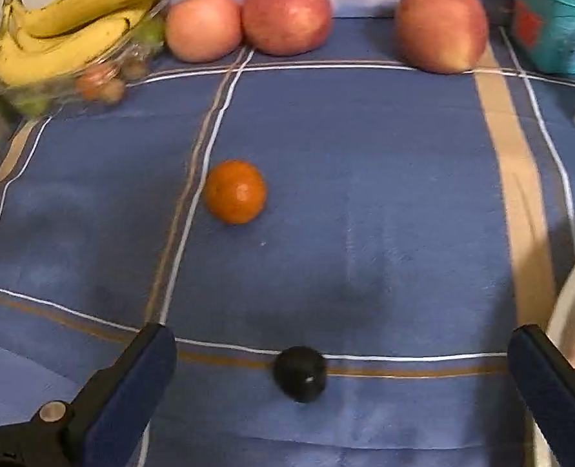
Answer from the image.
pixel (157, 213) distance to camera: 25.1 centimetres.
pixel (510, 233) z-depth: 19.7 centimetres.
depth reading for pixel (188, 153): 27.3 centimetres.
